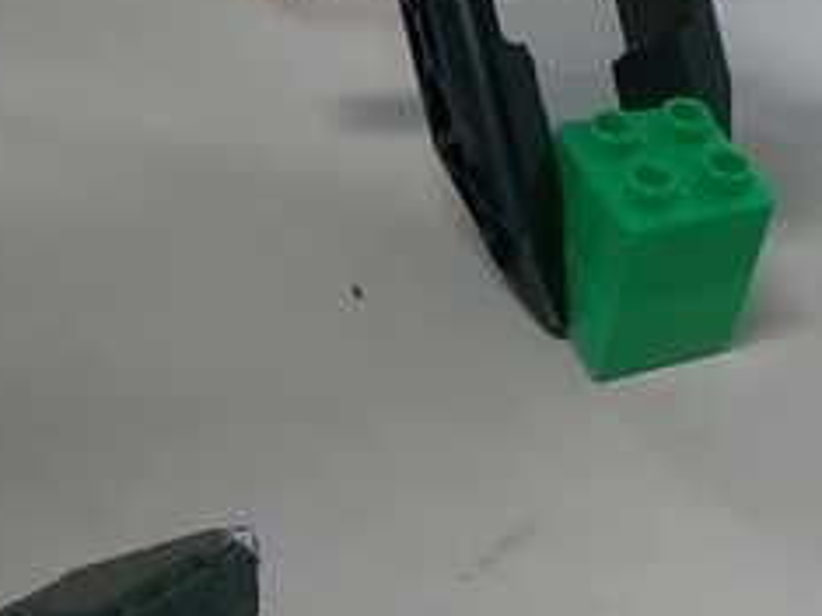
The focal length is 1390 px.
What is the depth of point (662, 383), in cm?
25.8
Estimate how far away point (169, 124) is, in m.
0.28
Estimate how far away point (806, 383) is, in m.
0.27
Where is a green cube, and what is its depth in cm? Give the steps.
Position in the image: (669, 211)
Edges: (660, 111), (680, 359)
Apparent size = √((680 − 660)² + (359 − 111)²) = 249 px
Real size ≈ 4.5 cm
Distance from the camera = focal length × real size / apparent size = 1390 × 4.5 / 249 = 25.1 cm
